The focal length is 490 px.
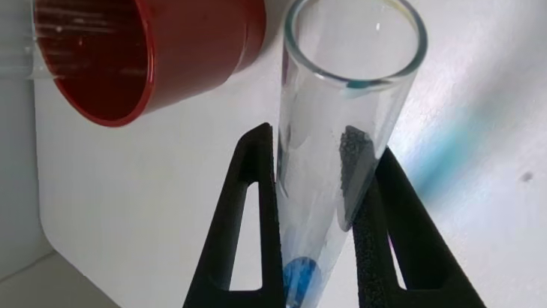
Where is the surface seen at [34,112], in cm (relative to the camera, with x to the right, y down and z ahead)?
(-22.4, -3.9, 45.2)

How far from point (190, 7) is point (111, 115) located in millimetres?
65

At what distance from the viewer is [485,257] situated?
24.3 centimetres

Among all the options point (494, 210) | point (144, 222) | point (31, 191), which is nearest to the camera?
point (494, 210)

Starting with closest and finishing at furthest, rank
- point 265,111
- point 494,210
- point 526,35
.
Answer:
point 526,35 → point 494,210 → point 265,111

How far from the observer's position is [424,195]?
250mm

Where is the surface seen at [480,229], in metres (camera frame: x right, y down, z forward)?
(0.103, 0.037, 0.239)

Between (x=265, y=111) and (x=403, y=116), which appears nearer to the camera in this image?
(x=403, y=116)

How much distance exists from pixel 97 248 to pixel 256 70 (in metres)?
0.283

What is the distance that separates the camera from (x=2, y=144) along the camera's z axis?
17.33 inches

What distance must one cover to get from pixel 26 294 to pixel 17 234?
96 mm

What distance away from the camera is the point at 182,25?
0.209 meters

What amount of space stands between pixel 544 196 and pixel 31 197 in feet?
1.535

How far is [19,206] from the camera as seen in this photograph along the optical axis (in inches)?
19.32

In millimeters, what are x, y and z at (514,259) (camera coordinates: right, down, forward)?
(117, 51, 234)

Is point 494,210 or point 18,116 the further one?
point 18,116

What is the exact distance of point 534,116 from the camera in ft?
0.682

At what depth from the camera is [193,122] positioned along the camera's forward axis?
333mm

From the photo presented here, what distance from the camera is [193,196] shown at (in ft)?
1.176

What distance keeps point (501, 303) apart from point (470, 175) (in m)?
0.071

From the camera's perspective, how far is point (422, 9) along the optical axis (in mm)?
220

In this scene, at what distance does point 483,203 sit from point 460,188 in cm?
1.3
